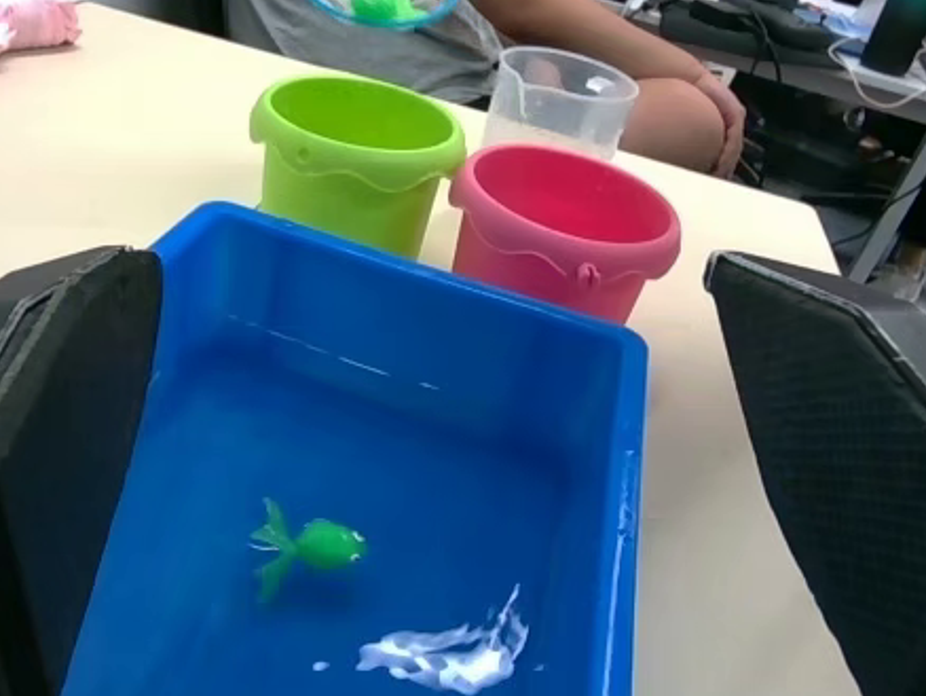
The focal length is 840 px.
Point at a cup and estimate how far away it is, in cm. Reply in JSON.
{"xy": [559, 102], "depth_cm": 54.5}
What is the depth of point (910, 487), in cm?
6.5
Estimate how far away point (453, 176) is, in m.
0.457
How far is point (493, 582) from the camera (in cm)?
29.6
